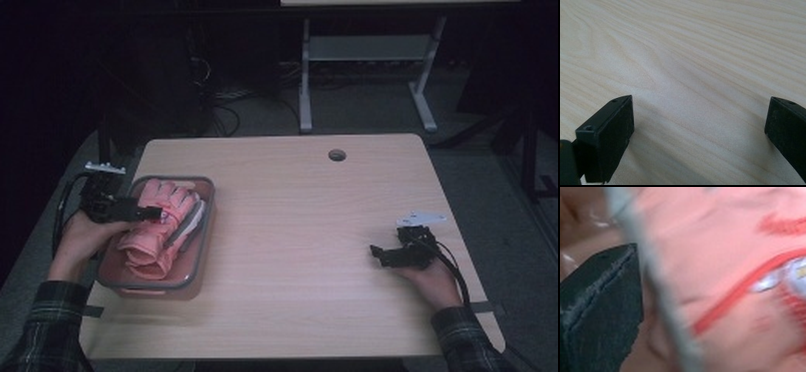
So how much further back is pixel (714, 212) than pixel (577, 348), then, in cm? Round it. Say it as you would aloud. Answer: five centimetres
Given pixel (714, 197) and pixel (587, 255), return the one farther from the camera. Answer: pixel (587, 255)
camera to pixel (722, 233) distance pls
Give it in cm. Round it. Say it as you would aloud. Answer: twelve centimetres
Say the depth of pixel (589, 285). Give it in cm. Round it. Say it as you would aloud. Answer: eight centimetres
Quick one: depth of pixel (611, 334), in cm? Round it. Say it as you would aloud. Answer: eight centimetres
